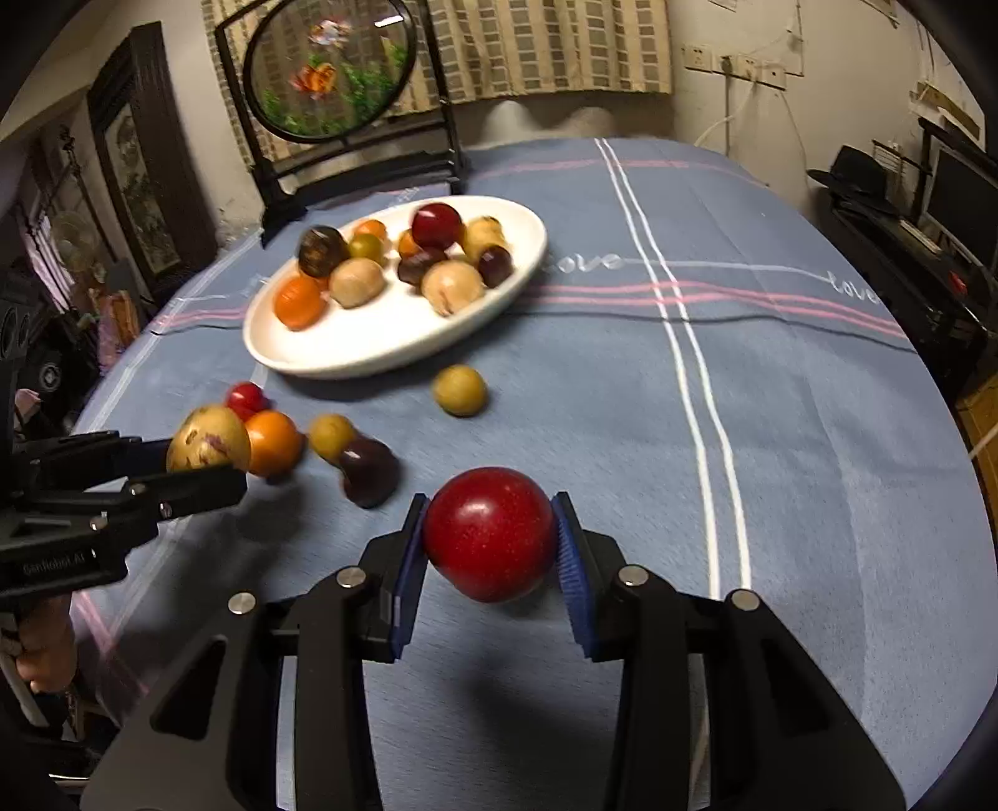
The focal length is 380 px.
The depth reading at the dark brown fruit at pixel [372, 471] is 6 inches.
